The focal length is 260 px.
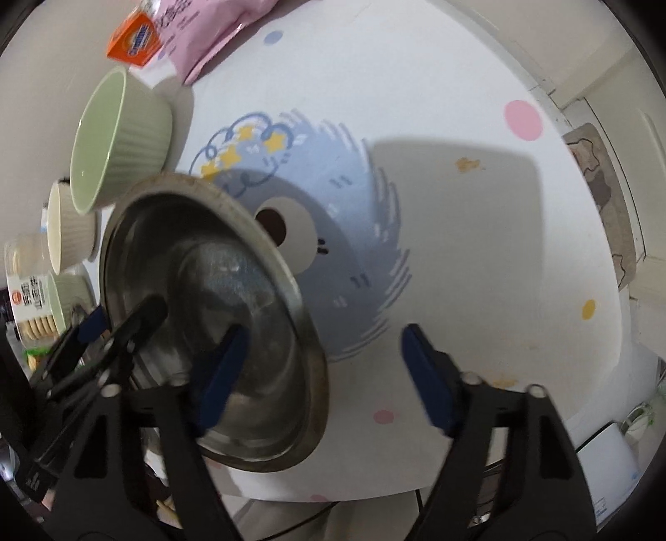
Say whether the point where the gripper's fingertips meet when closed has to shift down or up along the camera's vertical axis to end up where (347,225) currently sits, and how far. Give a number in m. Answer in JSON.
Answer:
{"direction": "up", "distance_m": 0.055}

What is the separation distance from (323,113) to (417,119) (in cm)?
5.1

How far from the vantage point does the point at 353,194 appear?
0.128m

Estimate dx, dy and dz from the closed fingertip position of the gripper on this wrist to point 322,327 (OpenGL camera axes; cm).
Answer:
(-0.1, -0.1, -1.2)

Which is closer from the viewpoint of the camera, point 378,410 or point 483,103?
point 483,103

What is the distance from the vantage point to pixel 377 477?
15.2 cm

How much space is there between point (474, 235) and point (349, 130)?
0.084 m

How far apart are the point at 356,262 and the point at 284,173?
2.50 inches

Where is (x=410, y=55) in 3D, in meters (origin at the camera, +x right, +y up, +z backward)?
(0.050, 0.116, -0.103)

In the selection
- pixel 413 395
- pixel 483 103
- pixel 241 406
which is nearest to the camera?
pixel 483 103

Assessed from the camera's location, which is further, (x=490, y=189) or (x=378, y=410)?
(x=378, y=410)

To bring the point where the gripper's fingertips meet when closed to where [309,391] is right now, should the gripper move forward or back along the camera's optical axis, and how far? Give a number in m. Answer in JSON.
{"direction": "back", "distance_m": 0.036}

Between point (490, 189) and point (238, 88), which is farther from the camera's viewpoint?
point (238, 88)

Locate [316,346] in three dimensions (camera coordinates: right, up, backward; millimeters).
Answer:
(-2, -31, -90)

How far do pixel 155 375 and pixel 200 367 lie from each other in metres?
0.131

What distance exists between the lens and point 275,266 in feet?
0.292

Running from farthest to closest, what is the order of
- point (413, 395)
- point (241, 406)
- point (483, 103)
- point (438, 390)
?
1. point (241, 406)
2. point (413, 395)
3. point (483, 103)
4. point (438, 390)

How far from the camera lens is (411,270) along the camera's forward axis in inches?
4.89

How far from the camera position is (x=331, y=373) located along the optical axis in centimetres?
14.5

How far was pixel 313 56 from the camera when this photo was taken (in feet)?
0.394

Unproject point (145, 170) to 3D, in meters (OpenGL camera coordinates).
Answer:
(-0.130, 0.066, -0.146)

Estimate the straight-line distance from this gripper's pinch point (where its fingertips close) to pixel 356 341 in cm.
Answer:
2.2

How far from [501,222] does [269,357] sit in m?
0.157

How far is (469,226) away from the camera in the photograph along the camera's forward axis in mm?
111

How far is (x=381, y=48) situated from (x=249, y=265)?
0.502ft

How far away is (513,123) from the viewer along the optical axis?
0.093 m

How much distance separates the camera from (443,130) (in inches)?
4.22
